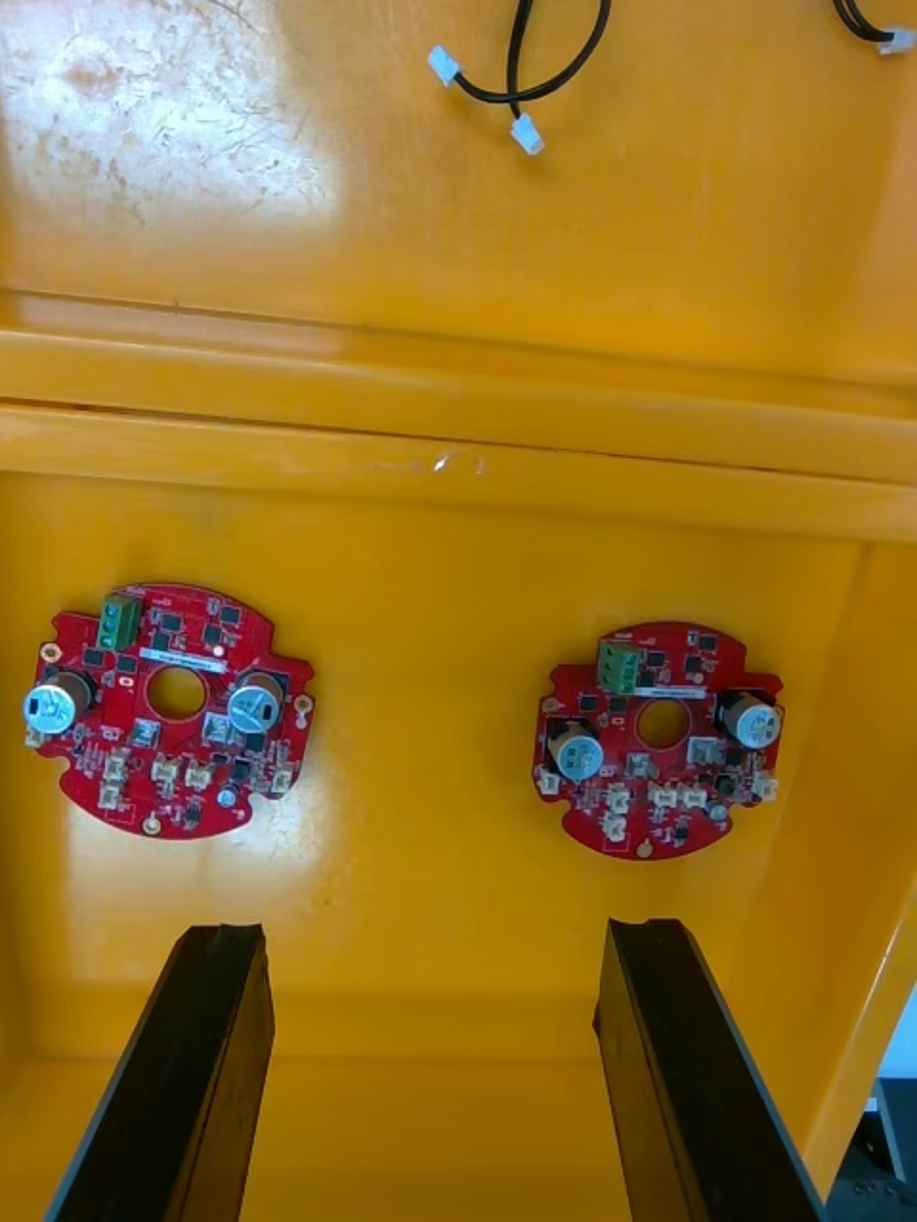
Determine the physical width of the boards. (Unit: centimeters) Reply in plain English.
A gripper closing on the boards needs an opening of about 9.3 centimeters.
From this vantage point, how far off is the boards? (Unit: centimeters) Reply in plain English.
From the viewpoint of this photo, the boards is 25.7 centimeters away.
